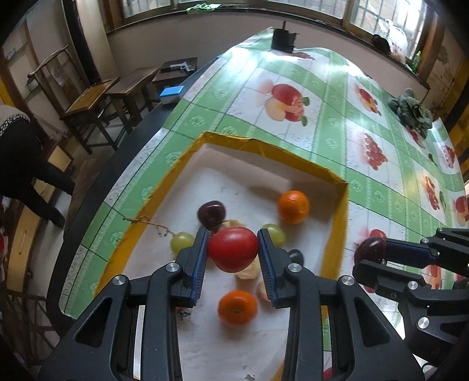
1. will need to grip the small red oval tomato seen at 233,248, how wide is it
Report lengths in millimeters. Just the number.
30
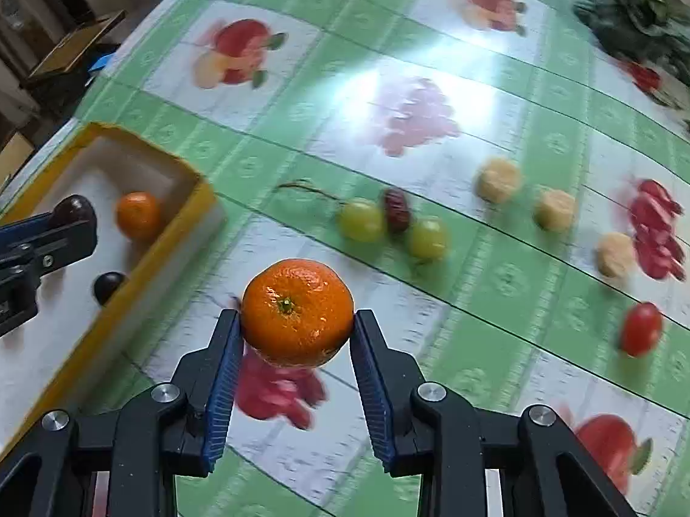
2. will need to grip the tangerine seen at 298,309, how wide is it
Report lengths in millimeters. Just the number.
34
